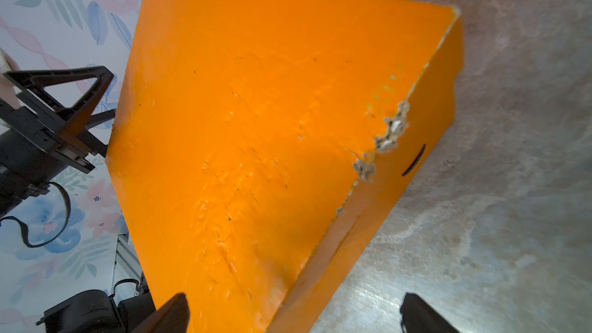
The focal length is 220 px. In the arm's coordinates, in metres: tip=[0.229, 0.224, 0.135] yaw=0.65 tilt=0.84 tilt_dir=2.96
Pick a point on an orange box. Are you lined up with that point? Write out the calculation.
Orange box: at (285, 114)
Going straight down, the gripper lands at: (386, 257)
Error right in the image ≈ -0.014 m
Error up in the image ≈ 0.085 m
Image right, in the arm's axes = (cos(yaw), sin(yaw)) = (cos(0.65), sin(0.65)) = (0.796, 0.605)
Image up, in the arm's axes = (-sin(yaw), cos(yaw)) = (-0.605, 0.796)
Move = error right * image right + error up * image up = -0.014 * (0.796, 0.605) + 0.085 * (-0.605, 0.796) = (-0.063, 0.059) m
New position = tip + move = (0.229, 0.224) + (-0.063, 0.059) = (0.166, 0.283) m
Length of the move = sqrt((-0.063)^2 + 0.059^2) = 0.086 m
Lined up (within 0.02 m)? 0.086 >= 0.02, so no
